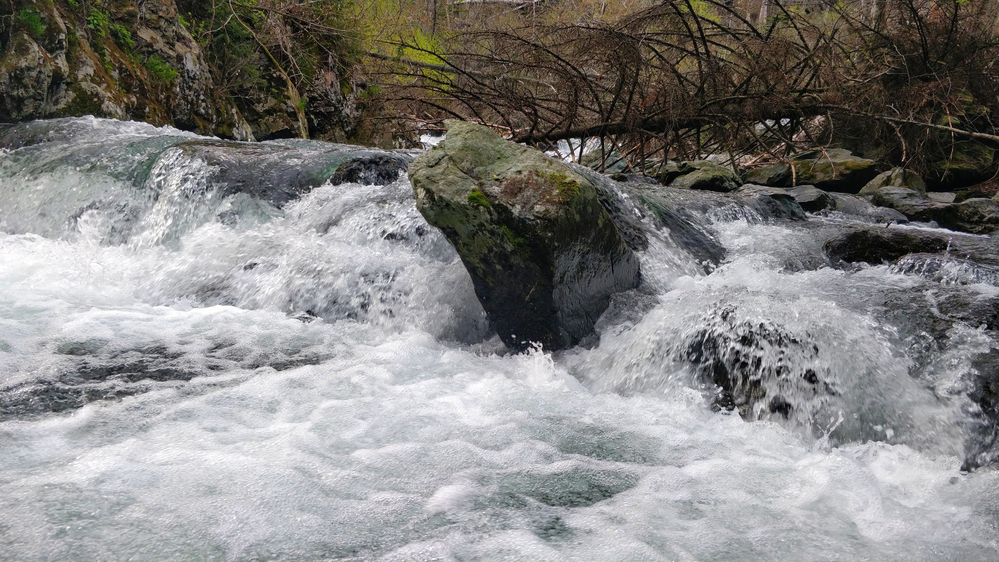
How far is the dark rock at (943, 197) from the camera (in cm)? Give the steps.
Edge pixels: (926, 196), (956, 196)
Actual size ~ 31.5 cm
Size in the image = 956 - 926 = 30 px
Focal length ~ 650 px
Distance from the camera = focal length * actual size / size in the image = 650 * 31.5 / 30 = 682.5 cm
